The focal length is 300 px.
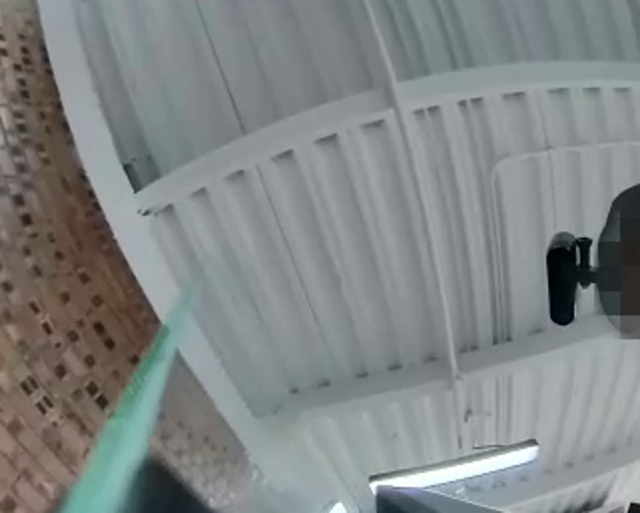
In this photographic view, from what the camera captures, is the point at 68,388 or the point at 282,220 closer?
the point at 68,388

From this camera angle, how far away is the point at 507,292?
1.585 meters

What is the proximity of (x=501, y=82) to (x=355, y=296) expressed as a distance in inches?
50.05

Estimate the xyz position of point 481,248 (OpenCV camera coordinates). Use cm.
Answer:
(87.4, -7.8, 155.0)

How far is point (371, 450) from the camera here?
6.424 ft

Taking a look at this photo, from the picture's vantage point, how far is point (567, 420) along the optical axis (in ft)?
5.584

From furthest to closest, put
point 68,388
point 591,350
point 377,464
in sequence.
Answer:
1. point 377,464
2. point 591,350
3. point 68,388

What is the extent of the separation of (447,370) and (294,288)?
1030mm

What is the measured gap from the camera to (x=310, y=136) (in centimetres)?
147.5

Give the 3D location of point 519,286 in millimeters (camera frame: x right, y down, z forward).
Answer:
(1163, 121, 1568)

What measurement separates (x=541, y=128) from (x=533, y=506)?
126.29 inches

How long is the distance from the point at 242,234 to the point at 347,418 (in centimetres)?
141.2

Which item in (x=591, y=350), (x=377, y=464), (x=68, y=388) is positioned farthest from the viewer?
(x=377, y=464)

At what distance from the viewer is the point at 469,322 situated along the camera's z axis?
1.650 m

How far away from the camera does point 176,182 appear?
1.466 metres

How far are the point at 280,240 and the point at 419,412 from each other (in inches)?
58.19

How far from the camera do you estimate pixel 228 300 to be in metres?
1.765

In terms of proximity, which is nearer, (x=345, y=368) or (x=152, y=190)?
(x=152, y=190)

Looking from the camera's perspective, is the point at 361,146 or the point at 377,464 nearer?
the point at 361,146

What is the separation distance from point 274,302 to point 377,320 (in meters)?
0.612

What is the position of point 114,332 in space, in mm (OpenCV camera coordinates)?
(-813, 253, 1048)

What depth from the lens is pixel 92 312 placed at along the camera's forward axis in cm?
99.1

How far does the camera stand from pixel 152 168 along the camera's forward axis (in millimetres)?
1614
